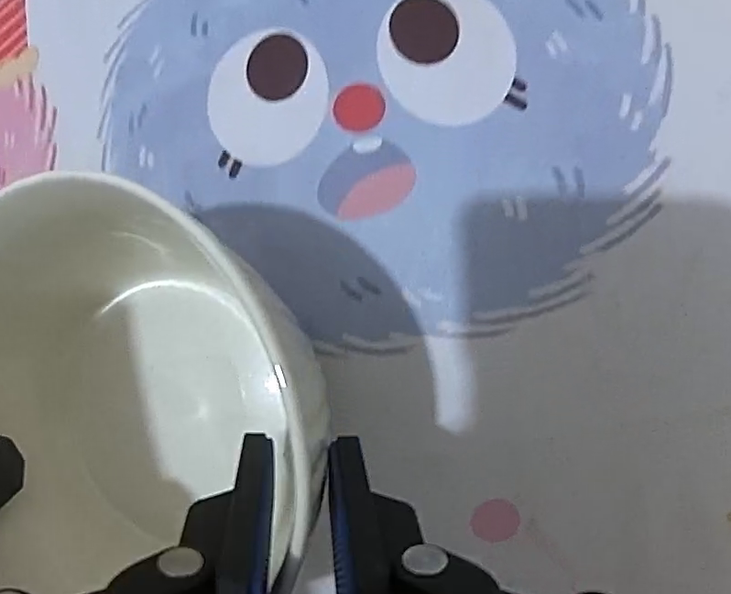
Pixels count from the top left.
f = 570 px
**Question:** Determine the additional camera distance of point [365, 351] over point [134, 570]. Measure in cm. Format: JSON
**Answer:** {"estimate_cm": 8.4}

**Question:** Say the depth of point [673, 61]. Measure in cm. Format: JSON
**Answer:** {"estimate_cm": 13.2}

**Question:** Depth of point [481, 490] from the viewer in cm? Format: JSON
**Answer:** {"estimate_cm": 14.6}

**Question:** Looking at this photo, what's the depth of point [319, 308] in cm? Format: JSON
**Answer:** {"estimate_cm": 15.7}

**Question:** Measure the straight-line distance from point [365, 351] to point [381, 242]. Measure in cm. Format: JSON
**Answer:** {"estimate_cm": 3.0}

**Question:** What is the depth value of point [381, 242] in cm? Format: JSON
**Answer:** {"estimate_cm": 15.3}

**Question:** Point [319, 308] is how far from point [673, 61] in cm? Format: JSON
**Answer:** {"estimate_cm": 12.5}

